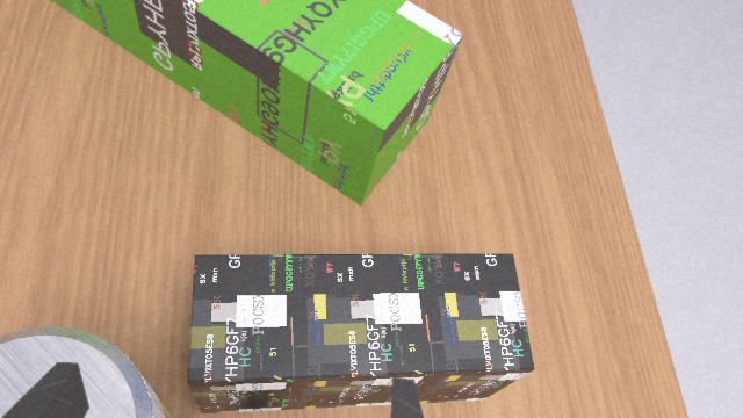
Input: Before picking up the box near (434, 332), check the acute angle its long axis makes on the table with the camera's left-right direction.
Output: About 4°
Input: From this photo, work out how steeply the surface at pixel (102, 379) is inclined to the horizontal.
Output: About 0°
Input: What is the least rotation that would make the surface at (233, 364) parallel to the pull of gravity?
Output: About 90°
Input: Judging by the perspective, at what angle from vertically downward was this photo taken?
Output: About 29°
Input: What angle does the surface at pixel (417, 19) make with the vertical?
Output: About 90°
